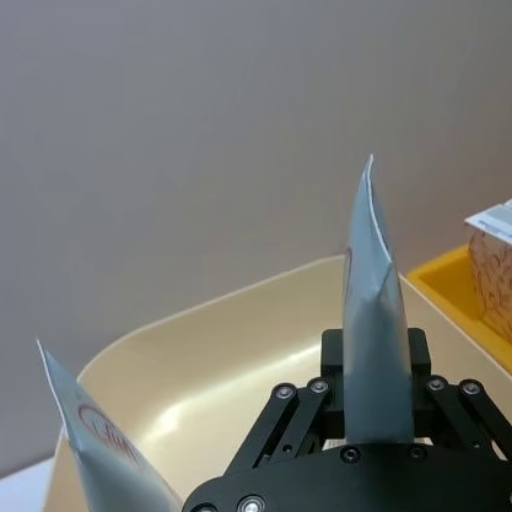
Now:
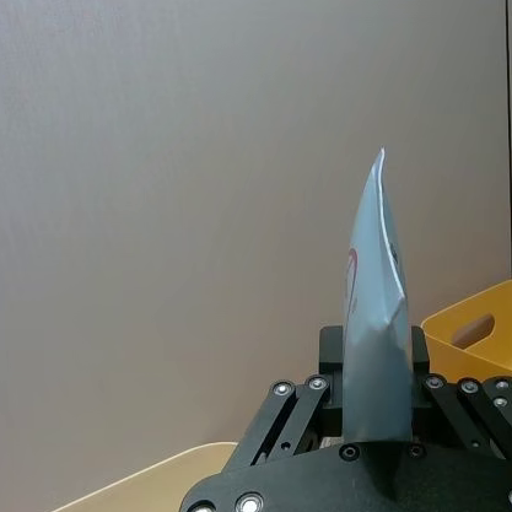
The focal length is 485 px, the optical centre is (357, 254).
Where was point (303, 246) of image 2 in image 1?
[427, 45]
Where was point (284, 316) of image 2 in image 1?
[407, 127]
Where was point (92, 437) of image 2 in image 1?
[230, 241]
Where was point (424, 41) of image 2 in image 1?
out of view
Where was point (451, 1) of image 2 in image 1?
out of view
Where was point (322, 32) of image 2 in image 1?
out of view
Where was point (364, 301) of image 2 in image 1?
moved
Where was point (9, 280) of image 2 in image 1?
[138, 83]
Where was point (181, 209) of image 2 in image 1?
[290, 2]
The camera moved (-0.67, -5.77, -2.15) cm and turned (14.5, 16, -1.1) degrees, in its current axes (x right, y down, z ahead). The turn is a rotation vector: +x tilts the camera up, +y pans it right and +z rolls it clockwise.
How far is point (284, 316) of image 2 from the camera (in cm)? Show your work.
Match in image 1: (407, 127)
Lens distortion: small
Without the rotation = (407, 127) rotated by (-14.5, -16, 1.1) degrees = (272, 252)
Disparity in y = 252 − 316 = -64 px
Pixels from centre = 252 − 254 = -2 px
Depth = (focal length × move down − pixels from centre × move ahead) ÷ disparity = (485 × (-5.77) − (-2) × (-2.15)) ÷ (-64) = (-2798.45 − 4.3) ÷ (-64) = -2802.75 ÷ (-64) = 43.8 cm
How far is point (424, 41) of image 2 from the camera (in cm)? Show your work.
Match in image 1: out of view, so can't triangulate
Estimated depth ≈ 47.3 cm
